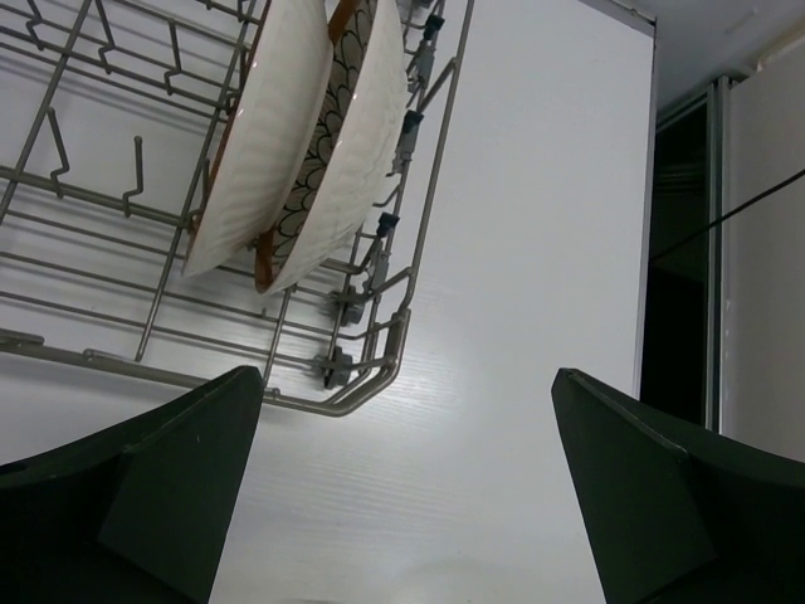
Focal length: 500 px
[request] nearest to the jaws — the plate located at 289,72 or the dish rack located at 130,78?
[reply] It would be the plate.
